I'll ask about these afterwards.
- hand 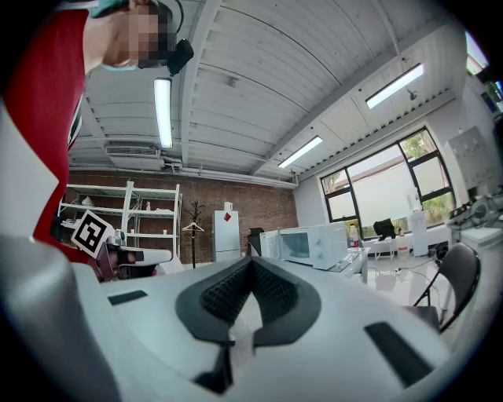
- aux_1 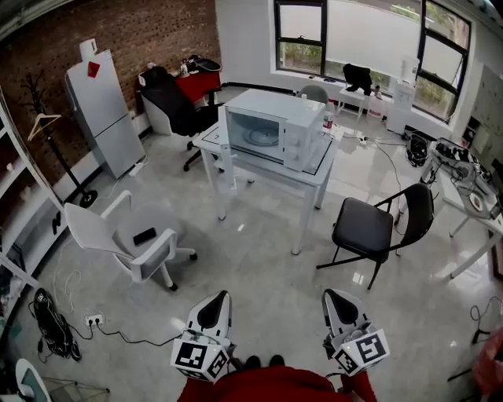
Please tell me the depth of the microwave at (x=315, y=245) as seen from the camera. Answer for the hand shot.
around 1.9 ft
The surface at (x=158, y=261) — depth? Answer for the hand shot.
around 0.5 ft
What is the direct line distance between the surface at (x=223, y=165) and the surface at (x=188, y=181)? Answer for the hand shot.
around 3.3 ft
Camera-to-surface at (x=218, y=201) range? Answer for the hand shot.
around 9.8 ft
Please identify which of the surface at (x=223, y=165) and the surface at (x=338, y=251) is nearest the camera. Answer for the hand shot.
the surface at (x=338, y=251)
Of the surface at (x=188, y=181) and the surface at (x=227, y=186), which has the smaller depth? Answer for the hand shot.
the surface at (x=188, y=181)
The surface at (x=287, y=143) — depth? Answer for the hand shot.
around 7.1 ft
